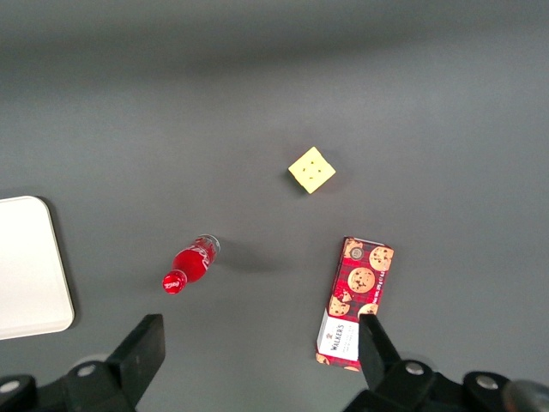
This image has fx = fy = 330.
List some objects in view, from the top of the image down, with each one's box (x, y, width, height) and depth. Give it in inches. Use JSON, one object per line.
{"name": "yellow sponge", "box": [288, 147, 47, 47], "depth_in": 21.5}
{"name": "white tray", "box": [0, 196, 74, 143], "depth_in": 25.0}
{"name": "red soda bottle", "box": [163, 234, 57, 60], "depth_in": 19.3}
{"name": "red cookie box", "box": [316, 237, 78, 134], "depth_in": 23.0}

